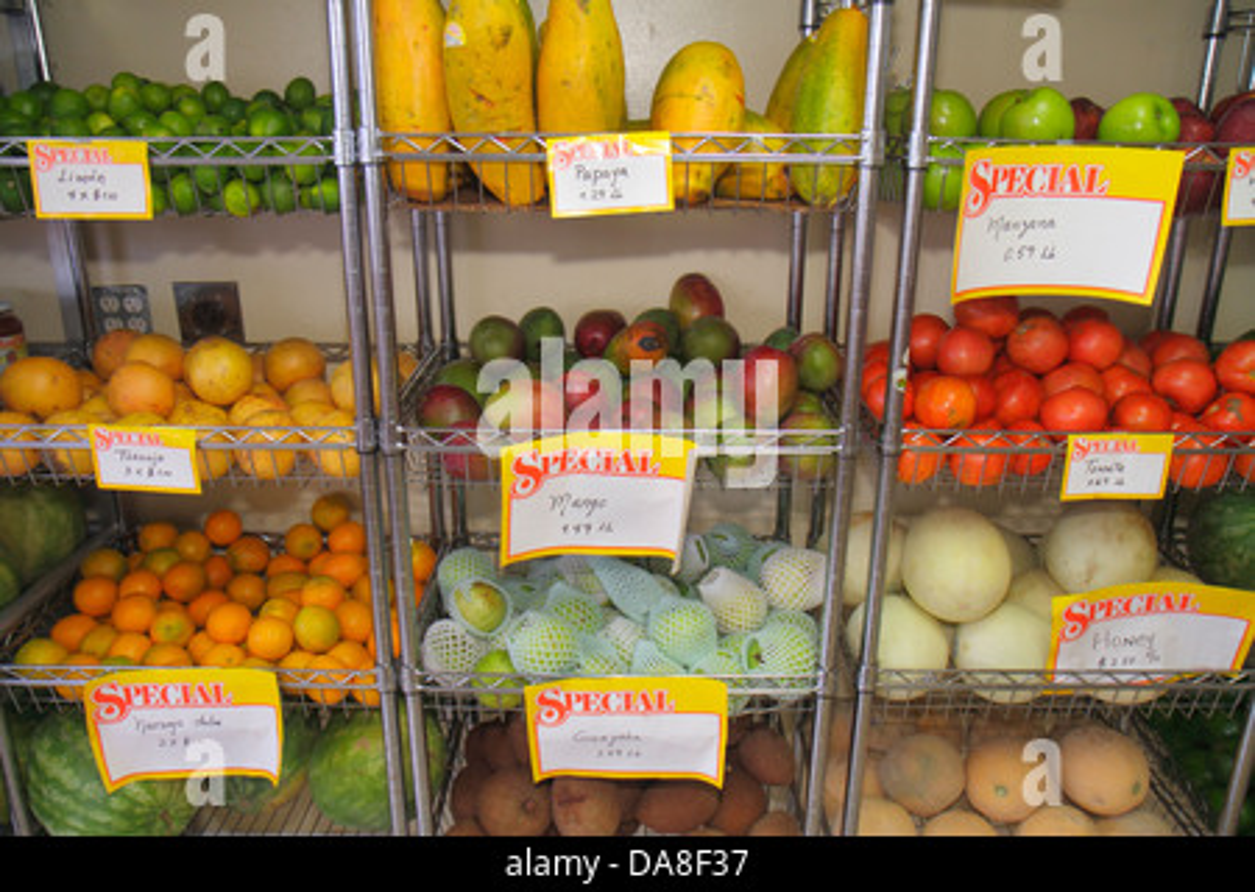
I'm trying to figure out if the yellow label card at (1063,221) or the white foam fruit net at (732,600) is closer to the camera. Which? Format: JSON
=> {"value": "yellow label card"}
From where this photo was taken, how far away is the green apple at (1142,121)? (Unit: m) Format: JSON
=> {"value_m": 1.28}
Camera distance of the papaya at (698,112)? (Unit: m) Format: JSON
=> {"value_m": 1.25}
